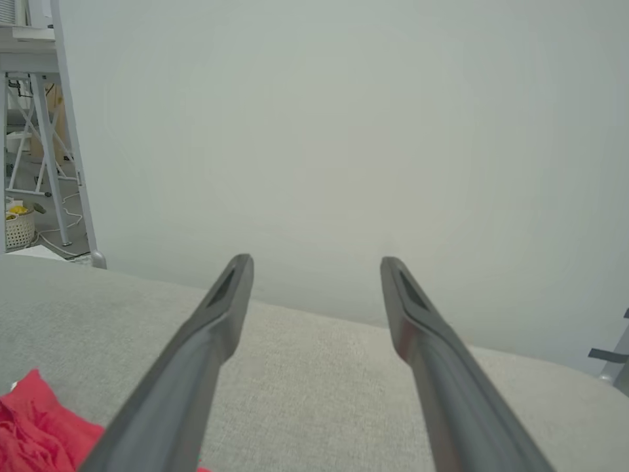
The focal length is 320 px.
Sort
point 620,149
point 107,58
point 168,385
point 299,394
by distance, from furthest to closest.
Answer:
point 107,58, point 620,149, point 299,394, point 168,385

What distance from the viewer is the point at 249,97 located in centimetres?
59.8

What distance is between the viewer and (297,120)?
0.59 metres

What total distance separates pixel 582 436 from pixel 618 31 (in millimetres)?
519

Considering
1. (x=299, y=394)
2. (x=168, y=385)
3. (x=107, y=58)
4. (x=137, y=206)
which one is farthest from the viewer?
(x=137, y=206)

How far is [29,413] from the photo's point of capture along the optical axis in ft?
0.76

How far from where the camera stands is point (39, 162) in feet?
7.67

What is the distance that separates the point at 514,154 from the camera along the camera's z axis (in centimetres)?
51.6

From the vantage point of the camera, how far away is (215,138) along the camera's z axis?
64.4cm

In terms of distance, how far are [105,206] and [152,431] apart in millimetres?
894

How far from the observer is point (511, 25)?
1.520ft

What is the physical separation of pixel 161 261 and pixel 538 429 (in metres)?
0.79

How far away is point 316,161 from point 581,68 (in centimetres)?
42.0

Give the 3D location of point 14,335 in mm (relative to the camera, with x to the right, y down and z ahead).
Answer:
(-357, 119, 362)

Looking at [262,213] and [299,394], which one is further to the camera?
[262,213]

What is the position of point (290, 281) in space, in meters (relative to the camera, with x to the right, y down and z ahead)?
(-0.053, 0.099, 0.706)

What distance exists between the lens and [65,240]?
4.690 ft

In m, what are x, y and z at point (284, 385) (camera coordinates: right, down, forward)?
(-0.033, 0.158, 0.342)

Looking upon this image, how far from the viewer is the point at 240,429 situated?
288 millimetres

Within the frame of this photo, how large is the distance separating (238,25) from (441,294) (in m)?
0.62

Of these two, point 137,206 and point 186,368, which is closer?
point 186,368

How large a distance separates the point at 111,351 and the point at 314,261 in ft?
1.31

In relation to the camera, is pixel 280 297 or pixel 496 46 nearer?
pixel 496 46
